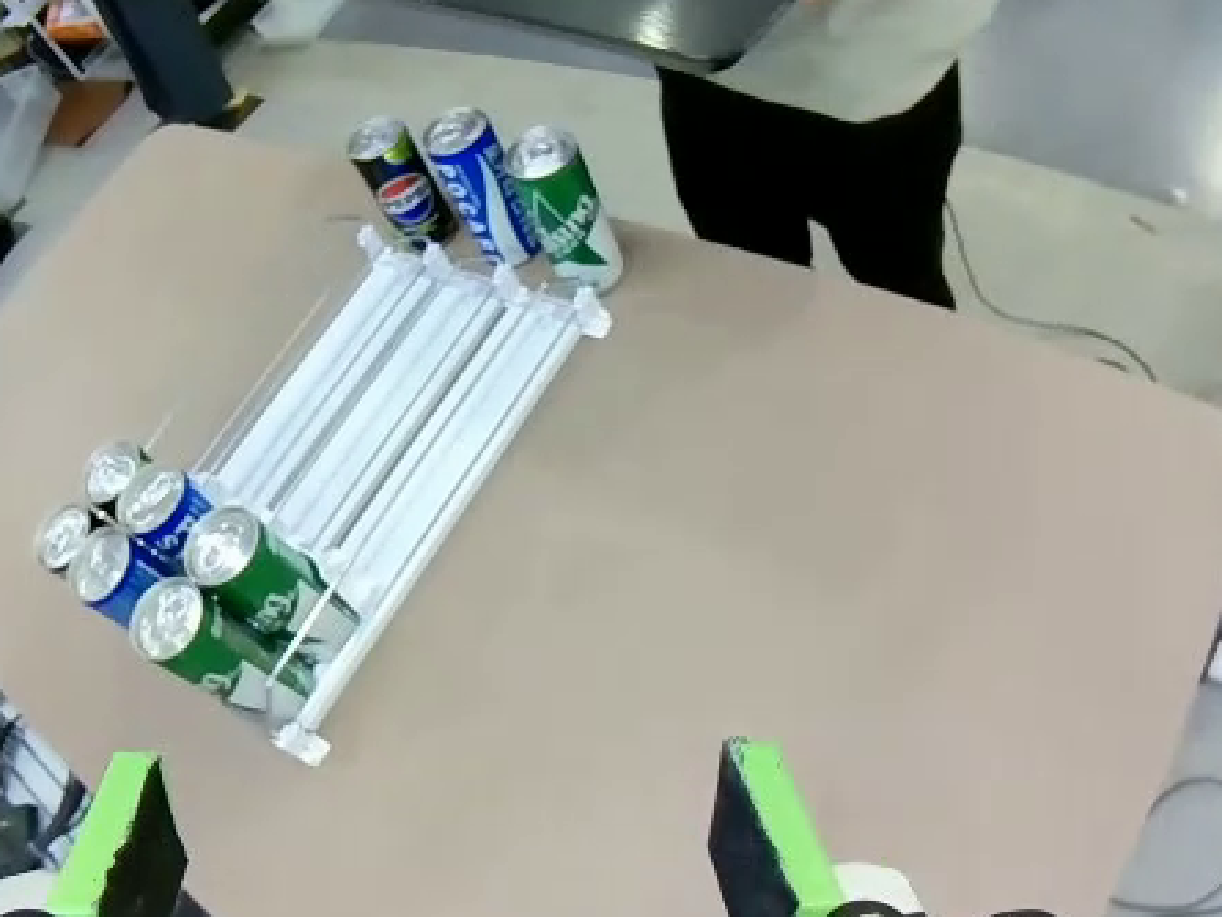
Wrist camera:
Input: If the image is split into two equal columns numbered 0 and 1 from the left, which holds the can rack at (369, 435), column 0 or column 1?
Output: column 0
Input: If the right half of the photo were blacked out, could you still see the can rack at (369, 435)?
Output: yes
